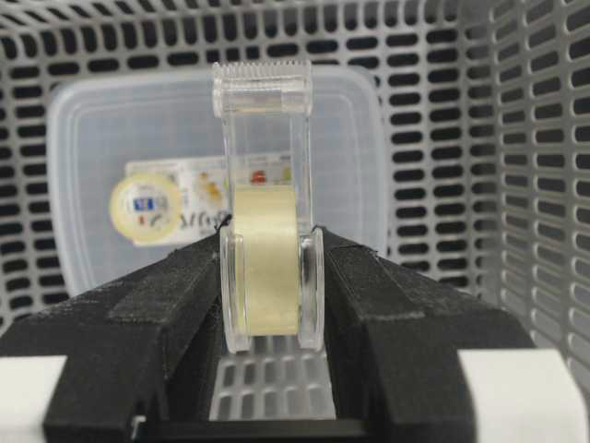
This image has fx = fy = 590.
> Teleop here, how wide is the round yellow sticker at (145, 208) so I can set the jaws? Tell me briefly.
The round yellow sticker at (145, 208) measures 4.2 centimetres across.
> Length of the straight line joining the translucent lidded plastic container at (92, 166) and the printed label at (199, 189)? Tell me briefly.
Straight-line distance, the translucent lidded plastic container at (92, 166) to the printed label at (199, 189): 6.7 centimetres.
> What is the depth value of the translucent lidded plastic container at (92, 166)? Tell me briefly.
Looking through the camera, the translucent lidded plastic container at (92, 166) is about 36.4 centimetres away.
